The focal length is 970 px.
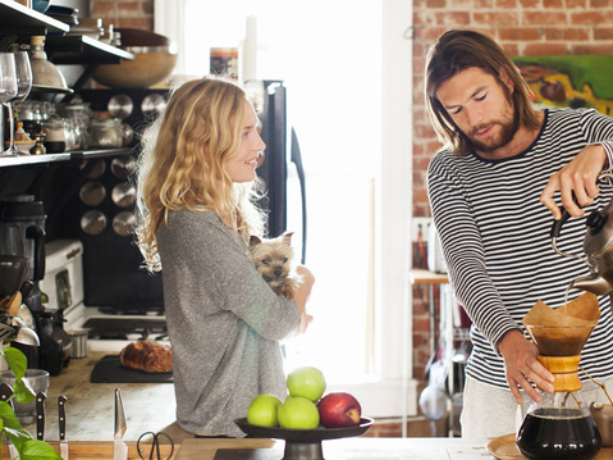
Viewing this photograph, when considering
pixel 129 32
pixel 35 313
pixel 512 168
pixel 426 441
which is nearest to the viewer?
pixel 426 441

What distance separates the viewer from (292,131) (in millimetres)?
3856

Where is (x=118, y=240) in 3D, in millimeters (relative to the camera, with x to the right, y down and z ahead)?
(-710, 39, 3681)

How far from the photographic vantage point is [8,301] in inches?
93.1

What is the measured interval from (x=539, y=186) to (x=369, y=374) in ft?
9.01

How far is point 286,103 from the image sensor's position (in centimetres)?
368

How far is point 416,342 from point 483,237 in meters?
2.52

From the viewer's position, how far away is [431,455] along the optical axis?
1599mm

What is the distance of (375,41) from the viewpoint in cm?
463

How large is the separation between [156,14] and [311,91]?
811mm

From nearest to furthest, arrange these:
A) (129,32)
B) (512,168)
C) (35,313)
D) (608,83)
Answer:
(512,168) < (35,313) < (129,32) < (608,83)

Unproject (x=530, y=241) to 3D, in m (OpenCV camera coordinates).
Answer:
(0.49, 0.03, 2.13)

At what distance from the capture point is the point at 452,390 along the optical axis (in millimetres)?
4305

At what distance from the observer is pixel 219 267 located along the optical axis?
213 cm

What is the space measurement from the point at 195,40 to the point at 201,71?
145mm

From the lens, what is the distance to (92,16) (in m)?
4.45

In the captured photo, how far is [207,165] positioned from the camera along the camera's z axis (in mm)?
2231

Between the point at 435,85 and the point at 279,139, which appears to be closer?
the point at 435,85

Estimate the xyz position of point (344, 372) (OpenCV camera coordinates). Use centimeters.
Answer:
(19, 69, 476)

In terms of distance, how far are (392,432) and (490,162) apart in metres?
2.66

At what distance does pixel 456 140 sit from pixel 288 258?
54cm

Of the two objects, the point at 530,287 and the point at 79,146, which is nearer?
the point at 530,287

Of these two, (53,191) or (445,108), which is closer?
(445,108)
